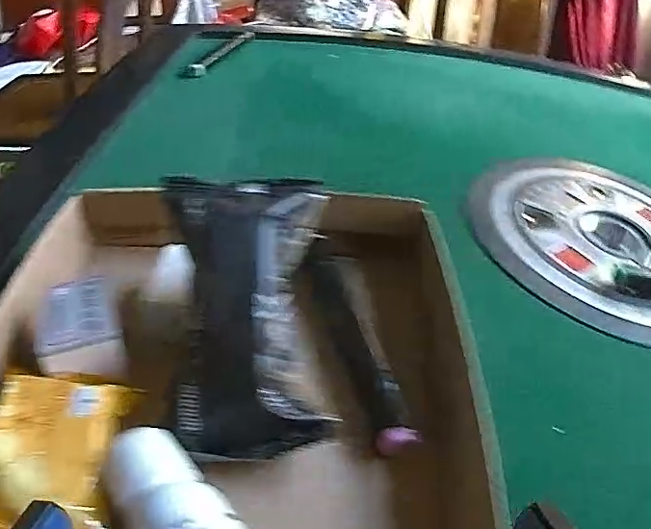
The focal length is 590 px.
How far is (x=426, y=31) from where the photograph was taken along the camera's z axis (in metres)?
2.203

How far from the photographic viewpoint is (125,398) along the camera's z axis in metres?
0.225

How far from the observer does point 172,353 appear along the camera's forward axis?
271 millimetres

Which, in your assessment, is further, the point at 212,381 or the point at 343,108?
the point at 343,108

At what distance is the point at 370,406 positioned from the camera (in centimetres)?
24.8

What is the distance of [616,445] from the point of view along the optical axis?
0.828 feet

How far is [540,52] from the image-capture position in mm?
1307

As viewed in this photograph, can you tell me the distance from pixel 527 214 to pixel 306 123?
20.4cm

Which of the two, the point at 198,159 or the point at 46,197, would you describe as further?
the point at 198,159

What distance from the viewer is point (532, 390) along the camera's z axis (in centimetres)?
27.8

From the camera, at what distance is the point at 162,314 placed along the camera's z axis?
27.1cm

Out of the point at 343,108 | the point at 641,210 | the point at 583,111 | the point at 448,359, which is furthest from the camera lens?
the point at 583,111

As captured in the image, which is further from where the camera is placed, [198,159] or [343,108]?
[343,108]

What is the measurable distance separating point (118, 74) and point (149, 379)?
449mm

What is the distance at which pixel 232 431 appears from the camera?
21.4cm

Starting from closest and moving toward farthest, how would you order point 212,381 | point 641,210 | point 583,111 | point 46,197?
point 212,381, point 46,197, point 641,210, point 583,111

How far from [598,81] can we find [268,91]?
458mm

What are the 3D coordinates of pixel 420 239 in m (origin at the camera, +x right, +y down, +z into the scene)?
(0.053, -0.015, 0.331)

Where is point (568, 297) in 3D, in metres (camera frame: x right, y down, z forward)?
(0.147, 0.017, 0.338)

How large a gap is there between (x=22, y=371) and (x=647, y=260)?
40.0 cm

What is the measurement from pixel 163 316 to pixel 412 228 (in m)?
0.148

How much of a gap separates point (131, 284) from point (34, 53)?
6.753 ft

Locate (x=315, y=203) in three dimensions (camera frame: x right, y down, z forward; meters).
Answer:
(-0.004, -0.028, 0.268)
